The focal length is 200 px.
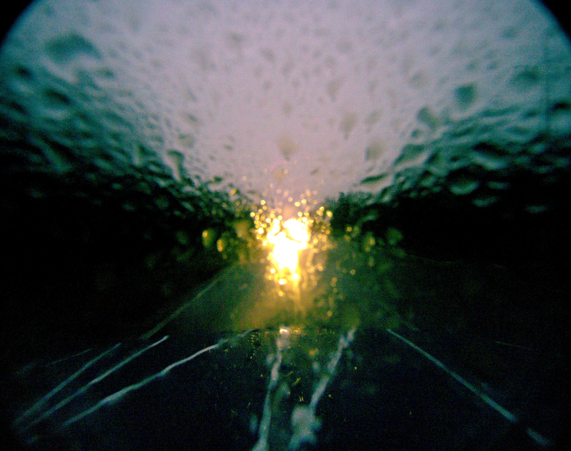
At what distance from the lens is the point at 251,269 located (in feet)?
25.8

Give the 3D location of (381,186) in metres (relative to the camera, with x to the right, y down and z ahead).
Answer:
(9.70, -4.21, 20.51)

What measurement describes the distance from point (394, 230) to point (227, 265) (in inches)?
640

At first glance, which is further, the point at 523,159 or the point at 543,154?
the point at 523,159

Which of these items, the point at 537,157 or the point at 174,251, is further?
the point at 174,251

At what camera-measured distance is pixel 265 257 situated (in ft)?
35.6

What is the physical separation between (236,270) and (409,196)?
17.4 m

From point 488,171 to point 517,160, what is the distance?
1083 millimetres

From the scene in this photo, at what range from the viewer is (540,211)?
796cm

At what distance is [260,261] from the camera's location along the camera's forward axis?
377 inches

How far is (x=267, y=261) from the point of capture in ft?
31.4

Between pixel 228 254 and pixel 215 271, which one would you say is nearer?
pixel 215 271

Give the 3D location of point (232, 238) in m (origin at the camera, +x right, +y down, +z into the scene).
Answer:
(-6.82, 1.32, 25.41)

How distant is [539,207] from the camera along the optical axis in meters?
7.88

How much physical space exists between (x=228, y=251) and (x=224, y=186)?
34478mm

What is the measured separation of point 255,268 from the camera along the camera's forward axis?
8.10 m

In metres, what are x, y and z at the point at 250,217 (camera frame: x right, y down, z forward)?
(-9.51, -2.78, 52.87)

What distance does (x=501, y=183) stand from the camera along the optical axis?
10.1 metres

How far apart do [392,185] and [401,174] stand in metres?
2.24

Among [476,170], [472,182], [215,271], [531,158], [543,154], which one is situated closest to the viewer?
[215,271]

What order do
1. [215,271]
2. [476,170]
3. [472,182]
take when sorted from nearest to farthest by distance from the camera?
[215,271], [476,170], [472,182]

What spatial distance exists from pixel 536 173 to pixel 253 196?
55.9m

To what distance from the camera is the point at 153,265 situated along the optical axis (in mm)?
10152
